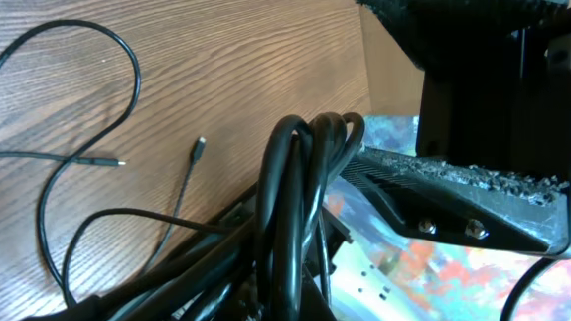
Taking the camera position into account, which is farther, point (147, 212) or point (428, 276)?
point (428, 276)

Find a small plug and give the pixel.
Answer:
(198,144)

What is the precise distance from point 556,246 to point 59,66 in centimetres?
35.8

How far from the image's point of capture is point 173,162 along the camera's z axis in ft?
1.256

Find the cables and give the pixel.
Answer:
[298, 191]

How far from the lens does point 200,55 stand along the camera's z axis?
403 millimetres

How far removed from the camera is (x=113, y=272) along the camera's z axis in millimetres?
334

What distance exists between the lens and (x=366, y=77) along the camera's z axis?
0.816 meters

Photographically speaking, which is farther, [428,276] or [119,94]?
[428,276]

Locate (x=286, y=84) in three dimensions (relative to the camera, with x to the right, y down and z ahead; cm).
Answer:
(0.1, -12.8, 55.0)

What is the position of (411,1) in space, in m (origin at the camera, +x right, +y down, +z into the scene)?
(0.051, -0.065, 0.131)

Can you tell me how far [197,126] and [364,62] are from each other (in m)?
0.542

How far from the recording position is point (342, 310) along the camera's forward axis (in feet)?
1.101

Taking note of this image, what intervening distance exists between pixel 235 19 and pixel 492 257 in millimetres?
918

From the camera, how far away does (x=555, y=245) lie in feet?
0.349

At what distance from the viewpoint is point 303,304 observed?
0.070 metres

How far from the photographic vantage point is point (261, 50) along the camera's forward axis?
0.495m

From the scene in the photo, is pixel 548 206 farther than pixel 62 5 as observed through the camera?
No

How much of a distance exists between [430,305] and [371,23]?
3.003 ft
